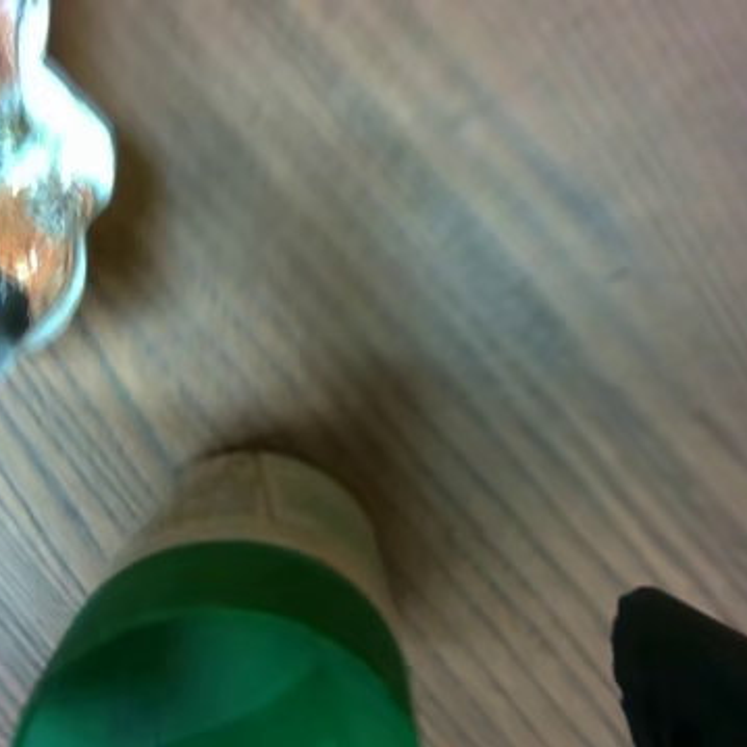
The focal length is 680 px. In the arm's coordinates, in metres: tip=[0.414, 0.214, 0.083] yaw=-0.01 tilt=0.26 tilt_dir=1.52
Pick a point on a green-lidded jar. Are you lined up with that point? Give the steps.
Green-lidded jar: pixel (227, 652)
Going straight down, the gripper lands at: (292, 584)
Error right in the image: about -0.009 m
Error up in the image: about -0.006 m
Image right, in the arm's axes = (cos(yaw), sin(yaw)) = (cos(-0.01), sin(-0.01)) = (1.000, -0.010)
Image up, in the arm's axes = (-sin(yaw), cos(yaw)) = (0.010, 1.000)
Move = error right * image right + error up * image up = -0.009 * (1.000, -0.010) + (-0.006) * (0.010, 1.000) = (-0.009, -0.006) m
Goal = tip + move = (0.414, 0.214) + (-0.009, -0.006) = (0.405, 0.208) m
Length of the move = sqrt((-0.009)^2 + (-0.006)^2) = 0.011 m
Lined up (within 0.02 m)? 0.011 < 0.02, so yes
